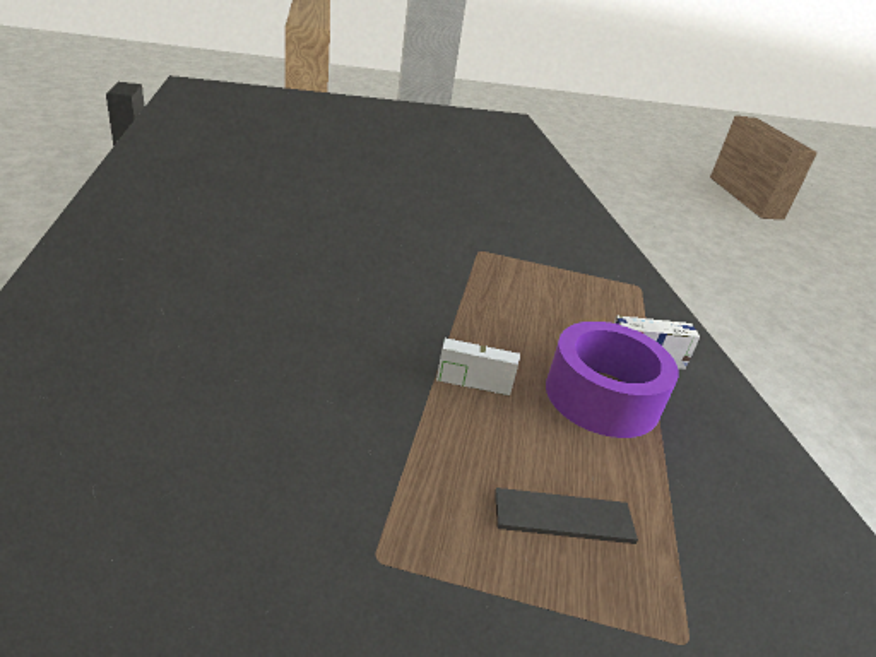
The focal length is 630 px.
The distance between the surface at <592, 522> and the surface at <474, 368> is 6.4 inches.
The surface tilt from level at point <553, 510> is 0 deg.
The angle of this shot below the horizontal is 34 deg.
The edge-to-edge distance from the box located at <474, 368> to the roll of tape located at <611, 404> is 1.3 inches.
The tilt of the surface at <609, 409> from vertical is 0 deg.
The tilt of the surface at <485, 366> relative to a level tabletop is 89 deg.
